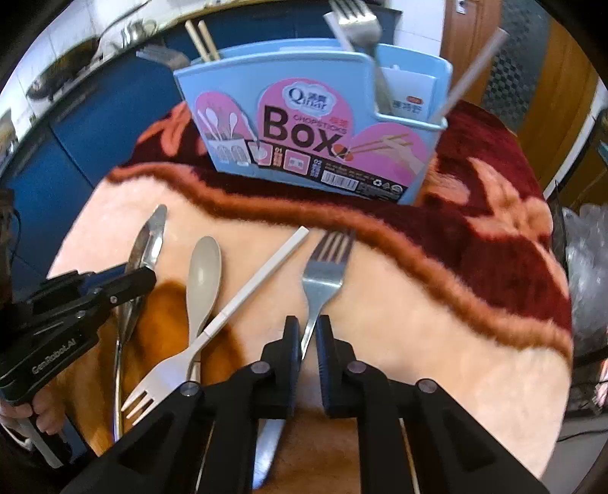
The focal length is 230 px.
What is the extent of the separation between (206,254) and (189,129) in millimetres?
222

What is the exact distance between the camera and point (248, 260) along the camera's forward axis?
0.145 m

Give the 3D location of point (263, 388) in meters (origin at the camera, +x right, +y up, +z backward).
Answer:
(-0.014, -0.044, -0.072)

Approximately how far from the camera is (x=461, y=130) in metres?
0.213

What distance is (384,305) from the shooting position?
0.125 meters

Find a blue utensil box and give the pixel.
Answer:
[315, 125]

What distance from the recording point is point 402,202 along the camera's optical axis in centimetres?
16.3

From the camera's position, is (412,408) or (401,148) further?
(401,148)

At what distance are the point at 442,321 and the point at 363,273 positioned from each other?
0.058m

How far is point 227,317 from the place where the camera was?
121 mm

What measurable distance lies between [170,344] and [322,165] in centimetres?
15.7

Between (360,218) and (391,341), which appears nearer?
(391,341)

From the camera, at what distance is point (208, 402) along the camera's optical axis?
6.5cm

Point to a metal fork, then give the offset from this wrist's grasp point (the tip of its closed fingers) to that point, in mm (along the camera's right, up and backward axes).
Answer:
(326,266), offset (12, 35, -3)

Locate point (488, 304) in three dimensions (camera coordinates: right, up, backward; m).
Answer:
(0.121, -0.026, -0.117)

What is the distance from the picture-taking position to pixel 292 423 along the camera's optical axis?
100 mm

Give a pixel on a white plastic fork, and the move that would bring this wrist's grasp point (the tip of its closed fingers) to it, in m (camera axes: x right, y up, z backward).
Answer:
(228, 315), offset (-0.043, 0.008, 0.008)

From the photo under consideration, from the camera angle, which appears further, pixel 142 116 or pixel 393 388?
pixel 142 116

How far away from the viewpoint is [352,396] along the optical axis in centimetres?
7.0

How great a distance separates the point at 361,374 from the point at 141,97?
2.510 ft

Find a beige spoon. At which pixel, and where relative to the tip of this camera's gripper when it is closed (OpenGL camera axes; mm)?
(203,274), offset (-64, 30, -7)
